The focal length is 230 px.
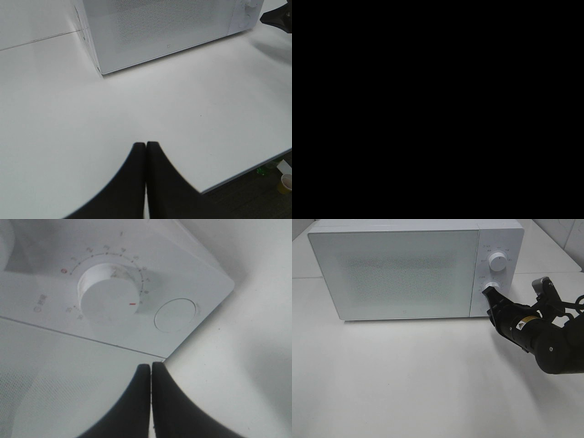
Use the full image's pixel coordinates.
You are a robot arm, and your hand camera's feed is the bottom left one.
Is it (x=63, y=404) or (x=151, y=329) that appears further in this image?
(x=63, y=404)

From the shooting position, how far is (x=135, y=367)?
21.5cm

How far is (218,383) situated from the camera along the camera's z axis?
190 mm

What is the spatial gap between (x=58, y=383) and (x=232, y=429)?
14.6 cm

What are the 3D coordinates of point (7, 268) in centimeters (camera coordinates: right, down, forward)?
(-7.5, -2.8, 12.5)

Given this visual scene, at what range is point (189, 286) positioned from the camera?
0.550ft

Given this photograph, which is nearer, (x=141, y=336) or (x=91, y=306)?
(x=91, y=306)

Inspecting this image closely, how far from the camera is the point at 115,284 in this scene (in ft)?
0.428

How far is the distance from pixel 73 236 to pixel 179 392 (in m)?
0.096

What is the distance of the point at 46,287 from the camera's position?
13.8 cm

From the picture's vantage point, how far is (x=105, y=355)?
0.193m

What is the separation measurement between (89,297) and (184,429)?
0.300 ft

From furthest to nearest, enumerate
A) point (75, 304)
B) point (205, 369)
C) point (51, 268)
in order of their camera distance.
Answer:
point (205, 369)
point (75, 304)
point (51, 268)

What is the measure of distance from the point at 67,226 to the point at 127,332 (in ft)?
0.292

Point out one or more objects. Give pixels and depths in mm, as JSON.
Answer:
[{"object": "round button", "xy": [176, 315], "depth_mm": 184}]

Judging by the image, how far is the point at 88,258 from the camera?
13.3 cm

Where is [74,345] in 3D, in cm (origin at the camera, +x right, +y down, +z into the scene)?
(-5.5, 2.0, 17.5)

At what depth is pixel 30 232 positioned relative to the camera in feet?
0.381
